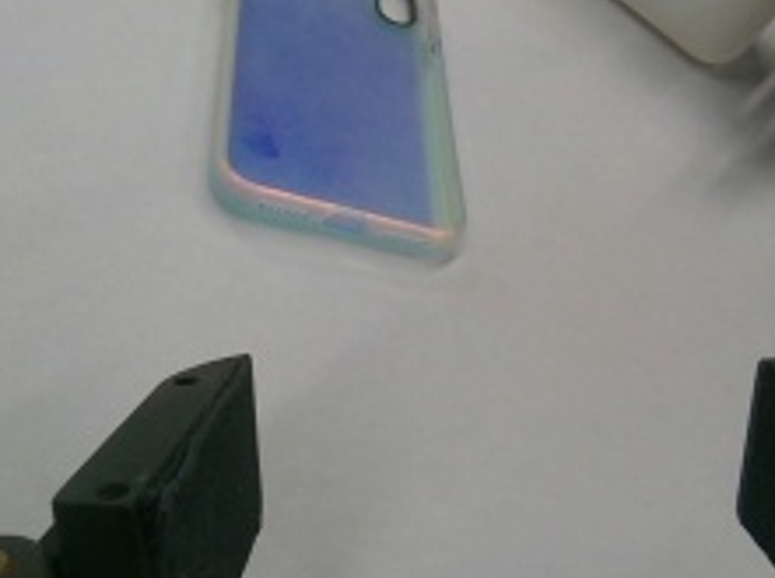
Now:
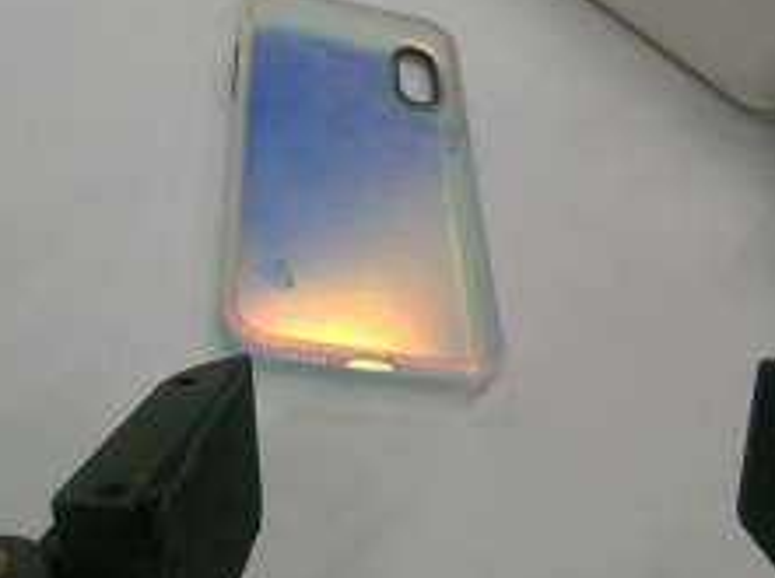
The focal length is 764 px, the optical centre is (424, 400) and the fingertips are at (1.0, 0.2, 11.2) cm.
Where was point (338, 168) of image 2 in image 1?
[322, 68]
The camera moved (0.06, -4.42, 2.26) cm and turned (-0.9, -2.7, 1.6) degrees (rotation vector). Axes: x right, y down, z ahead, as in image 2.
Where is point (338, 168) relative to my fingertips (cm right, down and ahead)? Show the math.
Same point in image 1: (322, 68)
Lens distortion: small
Without the rotation = (322, 68) rotated by (0.9, 2.7, -1.6) degrees = (348, 58)
Shift in y = 58 - 168 = -110 px
Pixels from centre = 58 - 400 = -342 px
Depth = (focal length * move down - pixels from centre * move ahead) / shift = (764 * (-4.42) - (-342) * 2.26) / (-110) = (-3376.88 - (-772.92)) / (-110) = -2603.96 / (-110) = 23.7 cm
Right of the camera = (x - centre x) * depth / focal length = (338 - 424) * 23.7 / 764 = -2.7 cm
Down from the camera = (y - centre y) * depth / focal length = (168 - 400) * 23.7 / 764 = -7.2 cm
From the fingertips = (right, down, depth) - fingertips = (-2.7, -7.2, 23.7) - (1.0, 0.2, 11.2) = (-3.7, -7.4, 12.5) cm
Between the fingers? no
